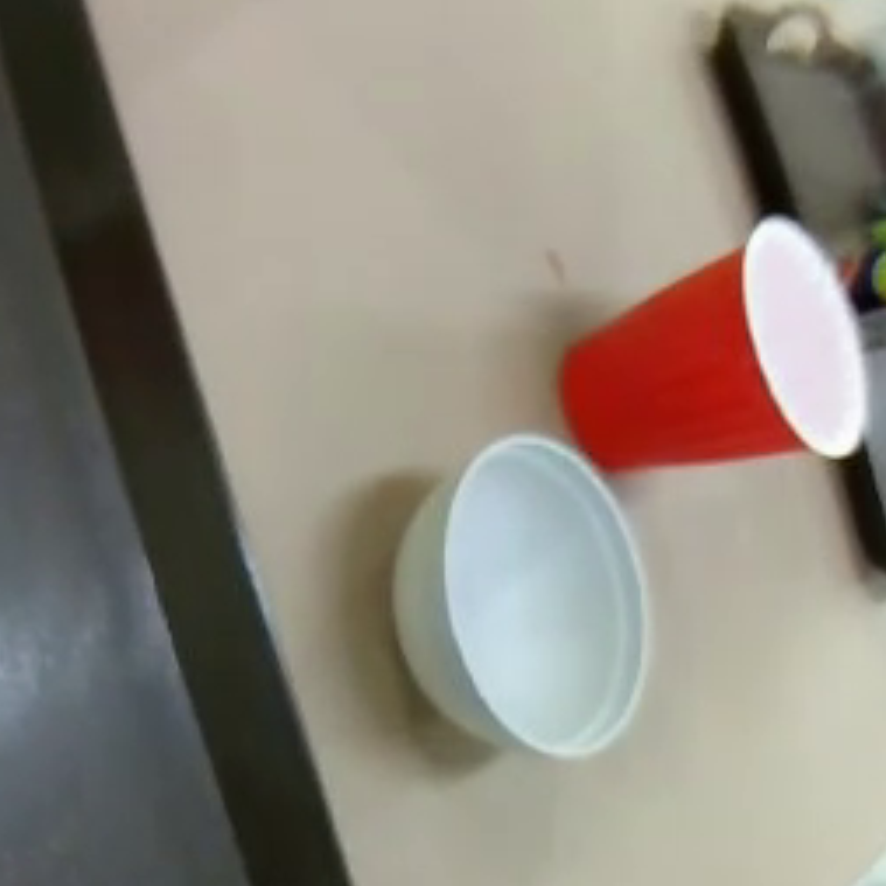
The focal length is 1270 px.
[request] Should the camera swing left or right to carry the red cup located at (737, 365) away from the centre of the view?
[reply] left
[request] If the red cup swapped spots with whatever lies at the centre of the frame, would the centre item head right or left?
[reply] right
